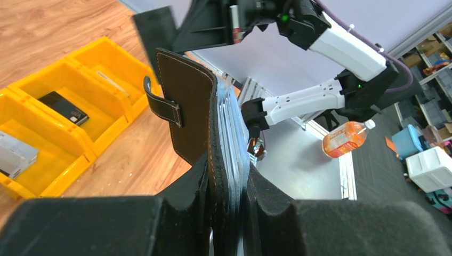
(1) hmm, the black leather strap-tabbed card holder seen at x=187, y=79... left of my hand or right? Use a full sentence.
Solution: The side of the gripper that the black leather strap-tabbed card holder seen at x=187, y=79 is on is the left.
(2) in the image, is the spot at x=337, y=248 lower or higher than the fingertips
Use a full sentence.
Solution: The spot at x=337, y=248 is lower in the image.
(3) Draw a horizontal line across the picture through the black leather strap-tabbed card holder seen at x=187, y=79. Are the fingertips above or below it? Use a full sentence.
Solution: In the picture, the fingertips are below the black leather strap-tabbed card holder seen at x=187, y=79.
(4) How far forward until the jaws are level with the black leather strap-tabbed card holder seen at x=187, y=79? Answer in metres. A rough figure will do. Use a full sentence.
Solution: Ignoring sideways offset, the black leather strap-tabbed card holder seen at x=187, y=79 is ahead of the fingertips along the tool axis by 0.05 metres.
